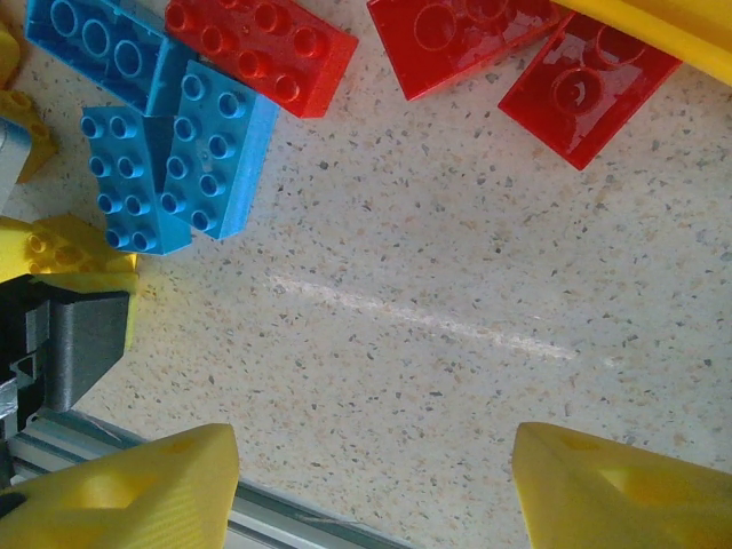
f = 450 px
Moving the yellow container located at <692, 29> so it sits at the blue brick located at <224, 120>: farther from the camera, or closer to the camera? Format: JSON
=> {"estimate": "farther"}
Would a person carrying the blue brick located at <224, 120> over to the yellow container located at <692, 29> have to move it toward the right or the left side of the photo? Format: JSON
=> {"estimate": "right"}
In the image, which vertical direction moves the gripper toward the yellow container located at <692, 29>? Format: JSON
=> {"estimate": "up"}
